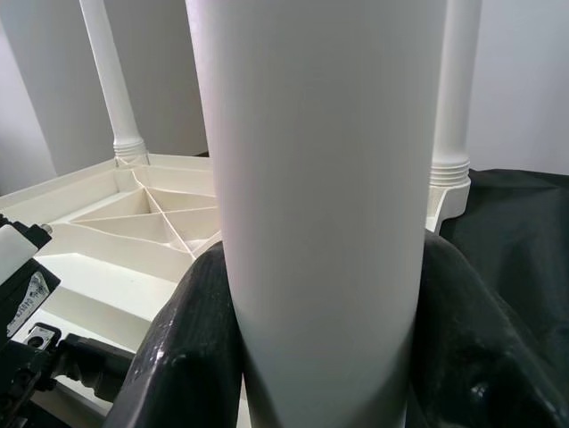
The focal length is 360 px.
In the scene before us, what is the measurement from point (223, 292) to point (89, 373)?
13.8 centimetres

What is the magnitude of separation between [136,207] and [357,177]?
39.8 centimetres

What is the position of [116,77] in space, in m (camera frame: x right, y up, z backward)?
(-0.245, 0.199, -0.520)

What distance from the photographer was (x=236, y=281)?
61 millimetres

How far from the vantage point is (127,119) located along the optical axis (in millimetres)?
535

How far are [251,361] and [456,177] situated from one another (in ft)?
1.100

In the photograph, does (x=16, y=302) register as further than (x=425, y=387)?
Yes

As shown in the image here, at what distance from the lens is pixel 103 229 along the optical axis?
34.0cm

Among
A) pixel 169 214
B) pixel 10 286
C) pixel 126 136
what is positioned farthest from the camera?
pixel 126 136

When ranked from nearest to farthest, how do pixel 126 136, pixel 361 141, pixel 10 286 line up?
pixel 361 141 < pixel 10 286 < pixel 126 136

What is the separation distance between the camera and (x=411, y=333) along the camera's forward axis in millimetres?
63

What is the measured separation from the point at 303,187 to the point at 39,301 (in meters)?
0.118

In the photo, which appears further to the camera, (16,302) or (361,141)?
(16,302)

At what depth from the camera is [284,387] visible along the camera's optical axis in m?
0.062

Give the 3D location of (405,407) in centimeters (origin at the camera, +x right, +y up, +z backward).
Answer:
(2.3, -3.6, -6.8)

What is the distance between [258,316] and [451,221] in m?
0.335

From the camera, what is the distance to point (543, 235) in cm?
31.9

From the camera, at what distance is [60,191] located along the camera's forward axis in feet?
1.462

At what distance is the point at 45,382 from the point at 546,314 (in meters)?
0.287

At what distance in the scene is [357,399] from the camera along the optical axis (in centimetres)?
6.1

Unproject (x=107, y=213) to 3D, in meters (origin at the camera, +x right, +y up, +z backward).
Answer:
(-0.190, 0.001, -0.385)

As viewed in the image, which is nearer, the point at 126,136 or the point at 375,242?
the point at 375,242

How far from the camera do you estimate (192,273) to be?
0.067 m
